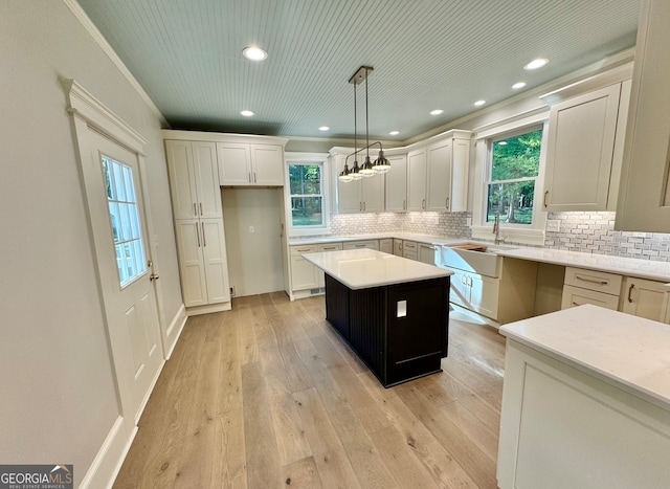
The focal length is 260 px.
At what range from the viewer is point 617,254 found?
7.88ft

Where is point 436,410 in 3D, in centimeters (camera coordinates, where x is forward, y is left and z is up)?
(186, -72, -119)

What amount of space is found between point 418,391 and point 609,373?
1482 mm

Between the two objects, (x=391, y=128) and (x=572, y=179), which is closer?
(x=572, y=179)

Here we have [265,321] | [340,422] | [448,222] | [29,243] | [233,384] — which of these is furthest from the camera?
[448,222]

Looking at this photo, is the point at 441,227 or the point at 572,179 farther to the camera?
the point at 441,227

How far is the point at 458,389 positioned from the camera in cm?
208

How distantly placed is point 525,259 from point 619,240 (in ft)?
2.40

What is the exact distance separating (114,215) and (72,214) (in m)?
0.54

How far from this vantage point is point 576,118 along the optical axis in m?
2.33

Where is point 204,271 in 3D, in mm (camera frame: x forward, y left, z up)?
(3686, 1843, -385)

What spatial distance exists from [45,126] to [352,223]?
13.5 ft

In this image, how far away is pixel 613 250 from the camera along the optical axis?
2.42m

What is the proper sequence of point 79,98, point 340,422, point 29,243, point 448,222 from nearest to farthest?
point 29,243
point 79,98
point 340,422
point 448,222

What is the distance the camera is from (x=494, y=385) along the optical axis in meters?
2.10

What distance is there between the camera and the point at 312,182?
4664 millimetres

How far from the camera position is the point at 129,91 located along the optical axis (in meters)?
2.26

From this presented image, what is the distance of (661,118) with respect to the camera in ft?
2.29

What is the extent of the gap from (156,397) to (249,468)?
3.69 ft

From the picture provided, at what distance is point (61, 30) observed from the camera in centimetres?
134

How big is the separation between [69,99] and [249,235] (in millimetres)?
3141

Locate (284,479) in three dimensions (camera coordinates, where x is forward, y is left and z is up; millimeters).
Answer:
(1419, 276, -1276)
